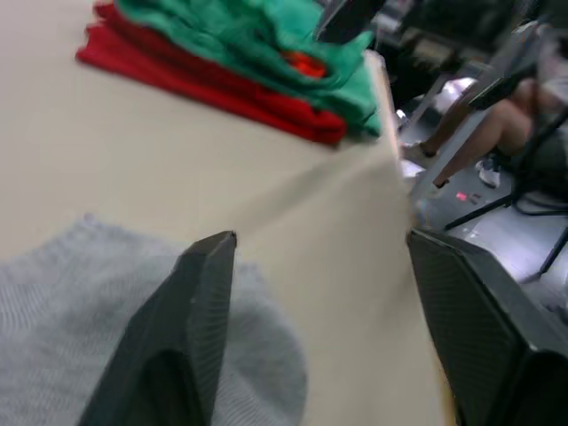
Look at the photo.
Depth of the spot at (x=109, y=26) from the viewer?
10.6 inches
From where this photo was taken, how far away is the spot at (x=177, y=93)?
9.8 inches
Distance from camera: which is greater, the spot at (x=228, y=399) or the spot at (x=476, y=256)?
The spot at (x=228, y=399)
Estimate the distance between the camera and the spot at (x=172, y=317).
2.4 inches
